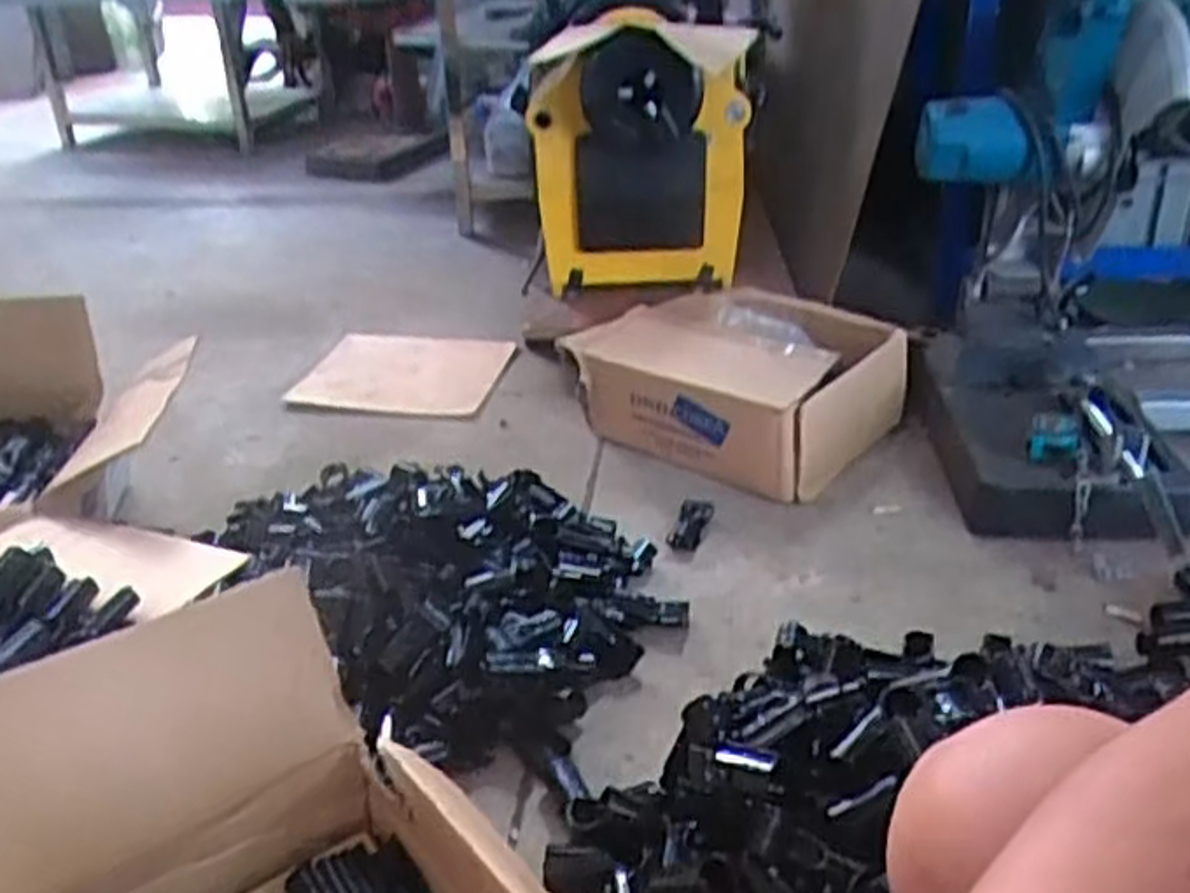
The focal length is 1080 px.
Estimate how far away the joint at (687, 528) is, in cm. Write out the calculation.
Edges: (702, 499), (678, 552)
Real span ~ 6.5 cm
Apparent span = sqrt((702 - 678)**2 + (552 - 499)**2) = 58 px
Depth = focal length * real span / apparent span = 1080 * 6.5 / 58 = 121.0 cm
